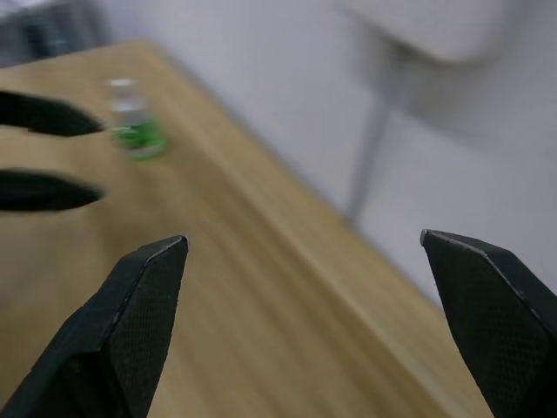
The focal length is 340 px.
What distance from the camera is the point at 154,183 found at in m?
0.331

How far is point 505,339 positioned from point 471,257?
1.9cm

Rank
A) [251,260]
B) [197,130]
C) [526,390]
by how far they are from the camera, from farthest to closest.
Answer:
[197,130] → [251,260] → [526,390]

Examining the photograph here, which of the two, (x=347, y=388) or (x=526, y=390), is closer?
(x=526, y=390)

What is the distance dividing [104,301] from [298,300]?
0.688 ft

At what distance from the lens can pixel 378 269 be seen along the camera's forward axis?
0.919 ft

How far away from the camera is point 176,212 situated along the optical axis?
310mm

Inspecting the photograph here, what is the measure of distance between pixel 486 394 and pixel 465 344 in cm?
1.1

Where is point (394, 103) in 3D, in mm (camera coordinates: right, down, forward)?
(72, -66, 210)

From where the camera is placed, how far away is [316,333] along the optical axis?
246mm

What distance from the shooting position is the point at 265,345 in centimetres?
23.8

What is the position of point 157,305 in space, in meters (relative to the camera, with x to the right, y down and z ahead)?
(-0.028, 0.022, 0.079)

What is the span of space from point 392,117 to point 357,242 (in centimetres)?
11.9

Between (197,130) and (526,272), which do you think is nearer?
(526,272)

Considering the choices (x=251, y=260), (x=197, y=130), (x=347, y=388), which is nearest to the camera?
(x=347, y=388)

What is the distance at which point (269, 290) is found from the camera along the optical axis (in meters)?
0.266

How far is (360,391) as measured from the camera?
222 millimetres

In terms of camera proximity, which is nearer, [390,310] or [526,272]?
[526,272]

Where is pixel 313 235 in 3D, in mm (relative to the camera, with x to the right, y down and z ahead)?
(31, 22, 302)

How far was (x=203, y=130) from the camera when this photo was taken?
396 millimetres

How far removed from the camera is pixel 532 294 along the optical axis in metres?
0.063

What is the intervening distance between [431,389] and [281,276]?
0.129m

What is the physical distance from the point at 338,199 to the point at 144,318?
247 mm
